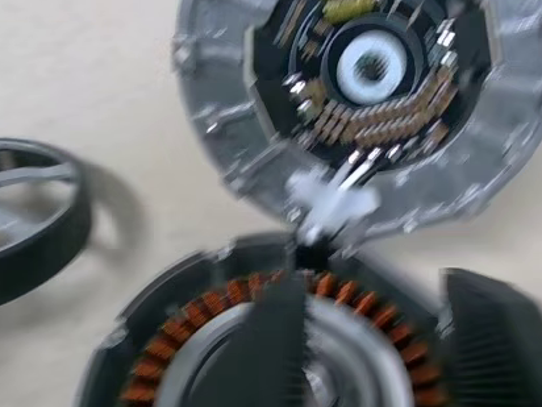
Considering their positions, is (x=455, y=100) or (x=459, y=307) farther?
(x=455, y=100)

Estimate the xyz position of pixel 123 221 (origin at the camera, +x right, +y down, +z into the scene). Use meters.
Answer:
(-0.052, 0.007, 0.188)

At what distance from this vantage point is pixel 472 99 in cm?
12.8

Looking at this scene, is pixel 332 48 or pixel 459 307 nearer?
pixel 459 307

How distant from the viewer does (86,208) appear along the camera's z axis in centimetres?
17.2

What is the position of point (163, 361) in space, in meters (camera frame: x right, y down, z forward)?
(-0.027, 0.040, 0.131)

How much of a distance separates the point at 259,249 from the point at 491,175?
0.217 ft

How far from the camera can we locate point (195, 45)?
0.12m

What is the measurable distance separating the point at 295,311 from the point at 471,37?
8.3cm

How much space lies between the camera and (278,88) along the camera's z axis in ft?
0.43

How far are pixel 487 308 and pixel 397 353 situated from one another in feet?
0.17

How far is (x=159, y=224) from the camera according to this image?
0.19 m

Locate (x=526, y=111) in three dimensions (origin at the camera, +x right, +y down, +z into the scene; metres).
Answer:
(0.064, -0.023, 0.125)

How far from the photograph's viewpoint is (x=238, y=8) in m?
0.12

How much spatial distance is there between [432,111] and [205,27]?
59 millimetres

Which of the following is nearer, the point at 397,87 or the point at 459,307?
the point at 459,307

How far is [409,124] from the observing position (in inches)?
5.25

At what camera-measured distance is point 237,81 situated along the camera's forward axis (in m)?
0.13

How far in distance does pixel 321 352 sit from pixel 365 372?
12mm

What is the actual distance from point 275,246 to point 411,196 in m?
0.04

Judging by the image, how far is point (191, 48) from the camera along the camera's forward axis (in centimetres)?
12.5
